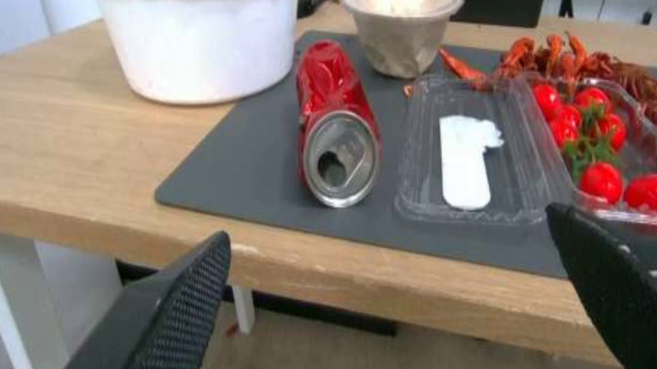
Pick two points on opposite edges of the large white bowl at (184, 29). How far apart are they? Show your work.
True size ≈ 18.5 cm
Edge pixels: (110, 35), (295, 21)
Size in pixels = sqrt((295 - 110)^2 + (35 - 21)^2) = 186 px
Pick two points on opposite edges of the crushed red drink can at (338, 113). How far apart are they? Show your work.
True size ≈ 13.2 cm
Edge pixels: (337, 42), (340, 207)
Size in pixels = sqrt((340 - 337)^2 + (207 - 42)^2) = 165 px
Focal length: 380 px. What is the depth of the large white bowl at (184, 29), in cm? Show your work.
Depth = focal length * true size / size in pixels = 380 * 18.5 / 186 = 37.8 cm
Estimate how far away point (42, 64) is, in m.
0.48
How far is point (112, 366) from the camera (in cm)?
6.9
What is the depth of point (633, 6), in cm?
229.9
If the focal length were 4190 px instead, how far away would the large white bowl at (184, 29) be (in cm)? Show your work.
Depth = focal length * true size / size in pixels = 4190 * 18.5 / 186 = 416.7 cm
